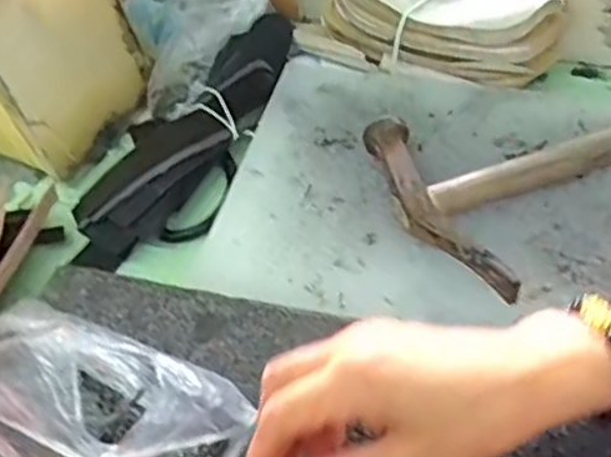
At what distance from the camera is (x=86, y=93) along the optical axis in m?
0.536

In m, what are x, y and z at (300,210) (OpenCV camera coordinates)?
(-0.003, -0.011, 0.473)

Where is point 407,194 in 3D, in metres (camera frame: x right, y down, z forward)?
(0.060, -0.020, 0.440)

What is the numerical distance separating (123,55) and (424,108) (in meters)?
0.219

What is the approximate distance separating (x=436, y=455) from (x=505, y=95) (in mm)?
288

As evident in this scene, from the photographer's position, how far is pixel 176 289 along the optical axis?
454mm

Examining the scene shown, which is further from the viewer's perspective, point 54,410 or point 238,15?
point 238,15

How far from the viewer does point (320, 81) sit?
1.779 ft

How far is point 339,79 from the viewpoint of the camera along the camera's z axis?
1.773 feet

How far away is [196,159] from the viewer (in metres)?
0.509

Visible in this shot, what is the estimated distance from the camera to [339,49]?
548 millimetres

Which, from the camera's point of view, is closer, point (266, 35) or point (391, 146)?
point (391, 146)

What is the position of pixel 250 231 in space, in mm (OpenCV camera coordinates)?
(-33, 2, 471)

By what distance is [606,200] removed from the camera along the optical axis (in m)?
0.446

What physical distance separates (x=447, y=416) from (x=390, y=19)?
1.009 feet

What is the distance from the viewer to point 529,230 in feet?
1.464

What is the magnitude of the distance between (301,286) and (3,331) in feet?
0.547

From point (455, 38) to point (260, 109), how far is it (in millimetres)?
145

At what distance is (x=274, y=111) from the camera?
0.531 m

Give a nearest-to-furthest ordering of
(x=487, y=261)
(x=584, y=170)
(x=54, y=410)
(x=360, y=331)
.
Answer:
(x=360, y=331) → (x=54, y=410) → (x=487, y=261) → (x=584, y=170)

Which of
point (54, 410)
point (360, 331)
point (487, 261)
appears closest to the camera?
point (360, 331)

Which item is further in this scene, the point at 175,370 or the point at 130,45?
the point at 130,45

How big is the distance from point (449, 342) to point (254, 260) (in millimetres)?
171
